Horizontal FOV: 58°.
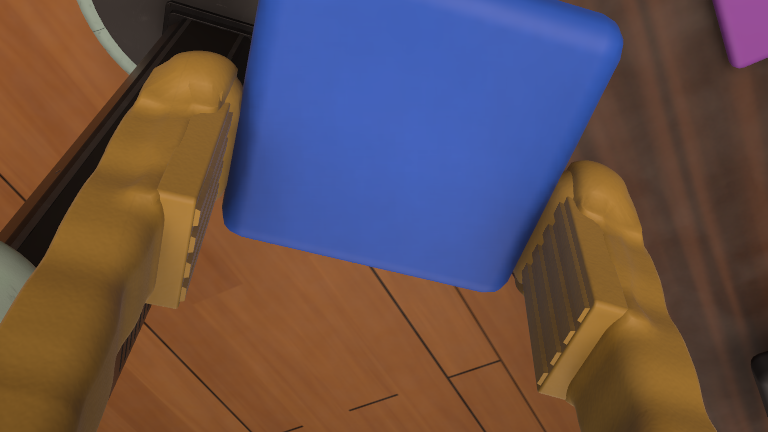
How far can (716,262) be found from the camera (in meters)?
0.449

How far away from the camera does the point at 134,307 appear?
0.093 meters

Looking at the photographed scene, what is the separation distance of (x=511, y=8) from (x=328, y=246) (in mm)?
56

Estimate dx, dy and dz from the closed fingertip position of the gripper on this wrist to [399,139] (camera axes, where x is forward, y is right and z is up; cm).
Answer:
(-1.4, 0.2, 0.6)

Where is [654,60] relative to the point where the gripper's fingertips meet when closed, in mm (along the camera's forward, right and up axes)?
(237, 144, 76)

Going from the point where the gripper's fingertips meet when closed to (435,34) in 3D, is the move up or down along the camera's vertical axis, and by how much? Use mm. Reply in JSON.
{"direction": "up", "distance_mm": 21}

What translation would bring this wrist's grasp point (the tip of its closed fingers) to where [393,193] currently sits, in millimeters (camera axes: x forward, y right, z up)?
(-8, 1, -3)

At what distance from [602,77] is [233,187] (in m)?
0.068

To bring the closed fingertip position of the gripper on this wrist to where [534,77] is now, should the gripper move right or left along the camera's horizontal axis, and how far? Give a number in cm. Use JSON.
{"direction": "right", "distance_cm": 2.4}

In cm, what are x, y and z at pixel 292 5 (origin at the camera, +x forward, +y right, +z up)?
(10.8, -1.4, 3.3)

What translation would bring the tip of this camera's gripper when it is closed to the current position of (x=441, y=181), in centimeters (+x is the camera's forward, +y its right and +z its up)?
(-0.9, 1.0, -0.1)

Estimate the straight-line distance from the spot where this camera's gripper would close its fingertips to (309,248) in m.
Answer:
0.021

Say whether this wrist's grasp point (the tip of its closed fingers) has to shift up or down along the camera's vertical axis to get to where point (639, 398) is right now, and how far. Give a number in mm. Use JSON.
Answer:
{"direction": "down", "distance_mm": 32}

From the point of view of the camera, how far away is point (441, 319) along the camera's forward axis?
1489mm

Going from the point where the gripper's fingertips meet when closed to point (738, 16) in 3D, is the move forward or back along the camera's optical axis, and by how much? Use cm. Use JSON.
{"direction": "forward", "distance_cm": 21.0}

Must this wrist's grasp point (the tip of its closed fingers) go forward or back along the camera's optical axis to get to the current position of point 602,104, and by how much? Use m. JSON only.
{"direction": "forward", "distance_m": 0.253}

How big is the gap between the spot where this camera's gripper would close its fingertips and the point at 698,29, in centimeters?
29.4

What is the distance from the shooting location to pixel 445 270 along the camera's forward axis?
0.453 ft

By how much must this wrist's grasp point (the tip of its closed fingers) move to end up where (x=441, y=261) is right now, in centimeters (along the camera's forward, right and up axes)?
(0.1, 1.0, -1.6)

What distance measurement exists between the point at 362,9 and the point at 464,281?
58 millimetres
